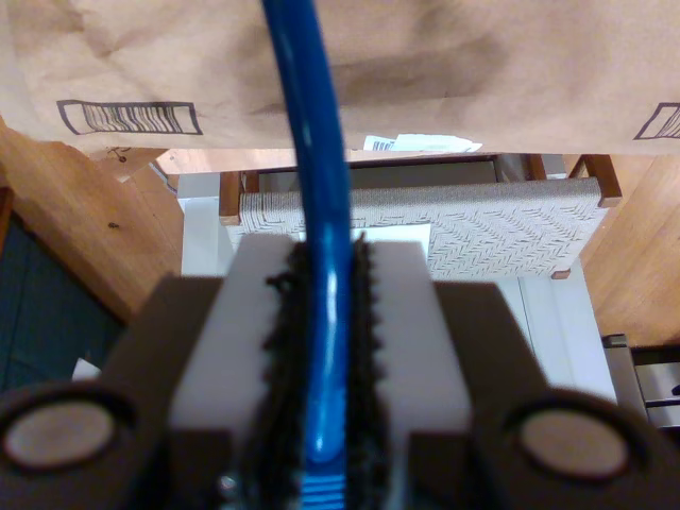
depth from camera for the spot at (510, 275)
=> 171 cm
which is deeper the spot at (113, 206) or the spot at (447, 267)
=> the spot at (113, 206)
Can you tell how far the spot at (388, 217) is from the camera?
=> 143 cm
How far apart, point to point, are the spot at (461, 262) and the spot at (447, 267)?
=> 4 cm
